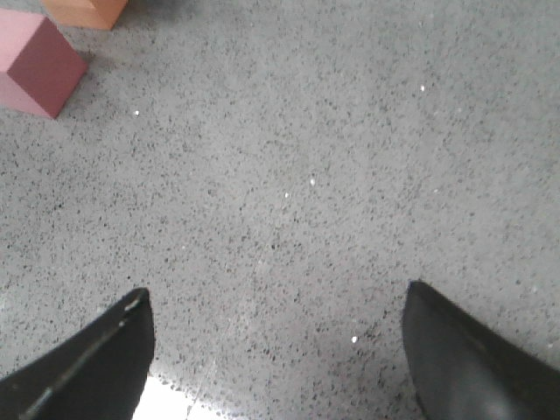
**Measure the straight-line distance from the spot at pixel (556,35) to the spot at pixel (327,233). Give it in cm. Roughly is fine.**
23 centimeters.

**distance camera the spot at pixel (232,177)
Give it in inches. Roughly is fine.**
13 inches.

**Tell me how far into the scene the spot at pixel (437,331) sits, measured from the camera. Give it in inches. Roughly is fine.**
4 inches.

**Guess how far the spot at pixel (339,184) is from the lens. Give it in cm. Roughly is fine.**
31 centimeters.

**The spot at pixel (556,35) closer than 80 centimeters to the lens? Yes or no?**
Yes.

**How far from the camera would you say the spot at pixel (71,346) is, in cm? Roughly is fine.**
8 centimeters.

